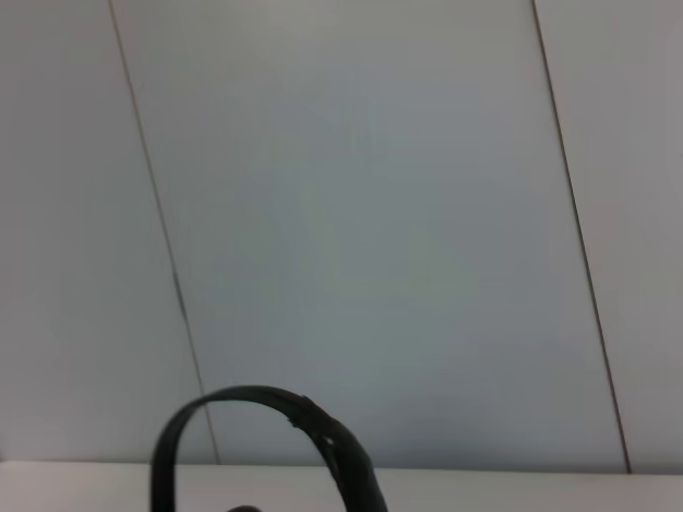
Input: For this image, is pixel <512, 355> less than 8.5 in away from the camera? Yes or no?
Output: No
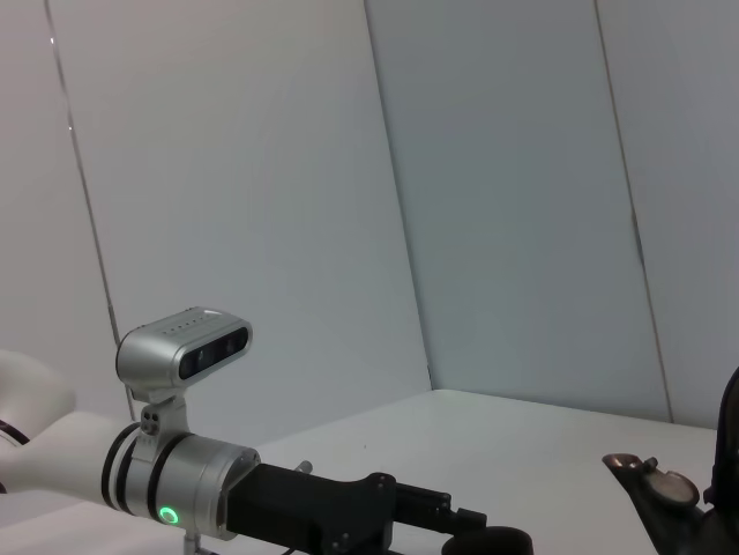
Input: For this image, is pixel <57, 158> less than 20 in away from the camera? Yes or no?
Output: No
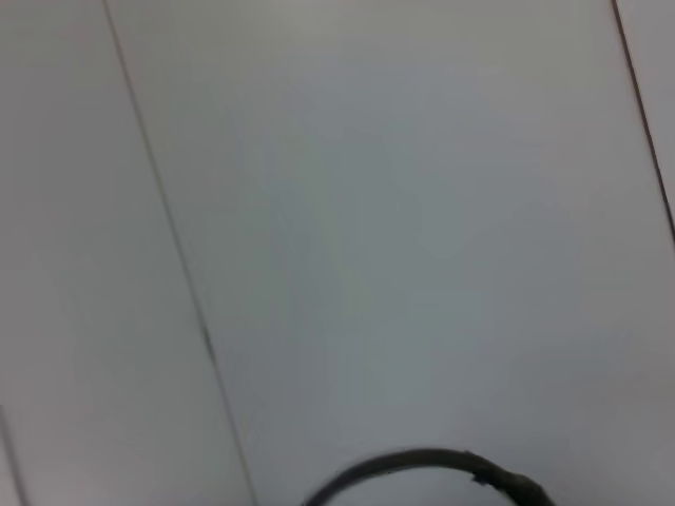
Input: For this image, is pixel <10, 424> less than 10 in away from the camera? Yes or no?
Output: No
